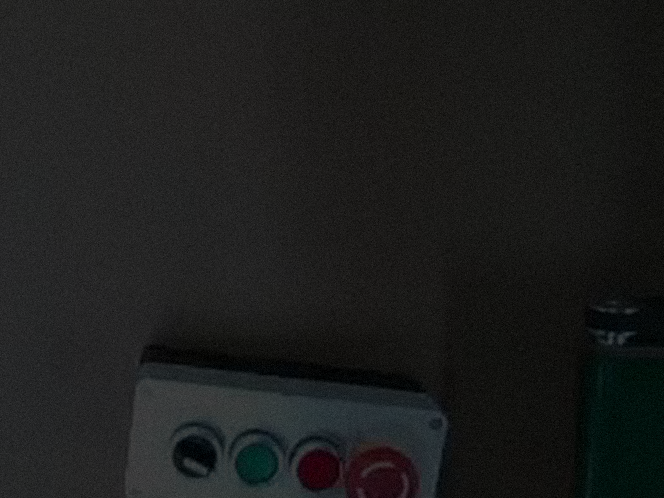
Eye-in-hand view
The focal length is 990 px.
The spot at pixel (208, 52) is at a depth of fifty-six centimetres.
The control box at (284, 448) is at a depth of fifty-four centimetres.
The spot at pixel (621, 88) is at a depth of sixty centimetres.
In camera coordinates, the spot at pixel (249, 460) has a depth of fifty-three centimetres.
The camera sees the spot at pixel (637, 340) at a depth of fifty-seven centimetres.
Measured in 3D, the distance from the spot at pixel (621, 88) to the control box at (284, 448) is twenty-eight centimetres.
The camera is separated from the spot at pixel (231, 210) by fifty-eight centimetres.
